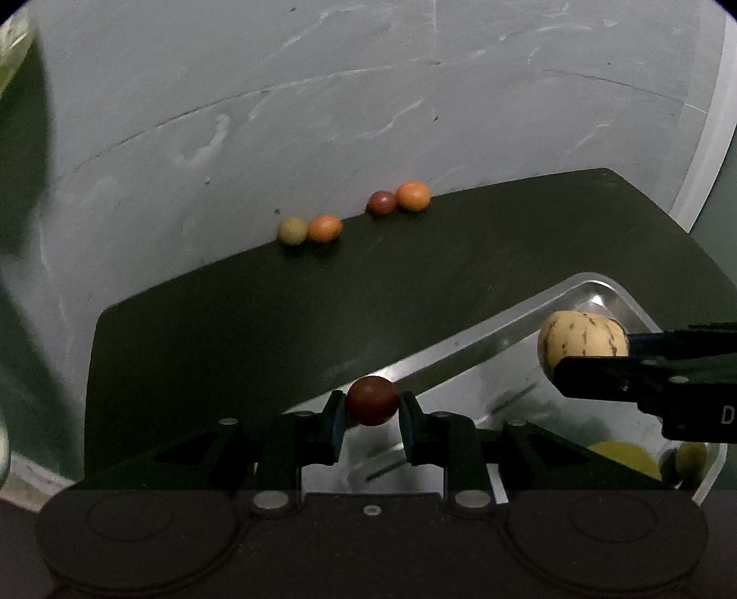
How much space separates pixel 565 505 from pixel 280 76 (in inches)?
11.07

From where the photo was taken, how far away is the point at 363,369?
0.220 m

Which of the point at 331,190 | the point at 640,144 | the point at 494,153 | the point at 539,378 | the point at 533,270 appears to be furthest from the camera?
the point at 640,144

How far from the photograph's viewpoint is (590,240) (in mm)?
292

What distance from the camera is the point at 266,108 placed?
8.50 inches

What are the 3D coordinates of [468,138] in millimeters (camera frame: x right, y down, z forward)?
(94, -180, 301)

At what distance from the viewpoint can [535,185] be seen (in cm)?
35.3

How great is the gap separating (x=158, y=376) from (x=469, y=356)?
0.223 metres

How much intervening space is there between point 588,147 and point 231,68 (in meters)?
0.436

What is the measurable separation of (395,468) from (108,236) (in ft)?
0.954

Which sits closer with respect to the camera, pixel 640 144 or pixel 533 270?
pixel 533 270

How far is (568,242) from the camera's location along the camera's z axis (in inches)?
11.44

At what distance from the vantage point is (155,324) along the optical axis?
9.92 inches

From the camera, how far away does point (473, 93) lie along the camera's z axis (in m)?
0.263

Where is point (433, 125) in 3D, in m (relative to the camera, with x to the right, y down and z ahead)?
(0.055, -0.178, 0.279)

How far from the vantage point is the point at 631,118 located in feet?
1.108

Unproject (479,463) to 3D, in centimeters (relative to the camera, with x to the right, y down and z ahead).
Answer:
(2.6, 3.5, 7.6)

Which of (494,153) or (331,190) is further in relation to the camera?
(494,153)

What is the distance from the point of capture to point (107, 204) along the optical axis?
0.208 meters

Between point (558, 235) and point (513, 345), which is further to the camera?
point (558, 235)

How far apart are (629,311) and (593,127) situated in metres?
0.285

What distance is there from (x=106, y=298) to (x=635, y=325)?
0.479 metres

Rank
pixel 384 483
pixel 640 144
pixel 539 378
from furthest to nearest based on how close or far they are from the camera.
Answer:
pixel 640 144, pixel 539 378, pixel 384 483
